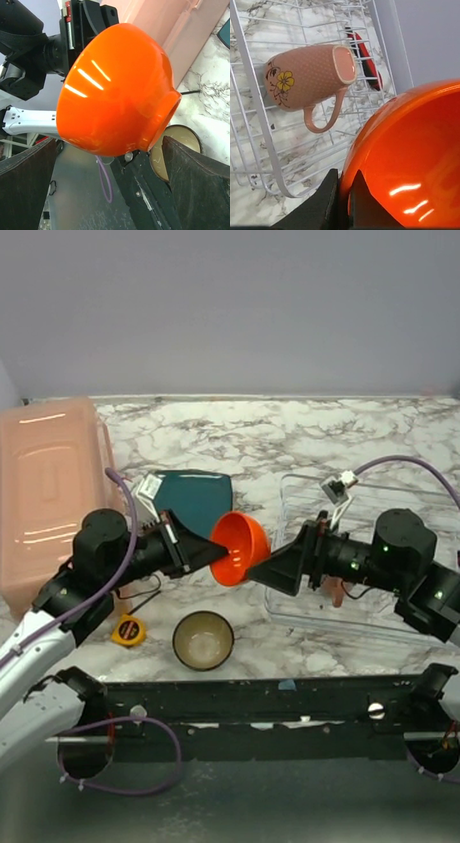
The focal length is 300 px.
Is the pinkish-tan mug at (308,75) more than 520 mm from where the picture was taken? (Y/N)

N

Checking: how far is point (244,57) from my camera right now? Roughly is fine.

274 mm

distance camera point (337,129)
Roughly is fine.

560 mm

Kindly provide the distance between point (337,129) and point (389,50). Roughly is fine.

341 mm

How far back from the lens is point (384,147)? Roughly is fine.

167 mm

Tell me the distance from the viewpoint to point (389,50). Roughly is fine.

802 mm

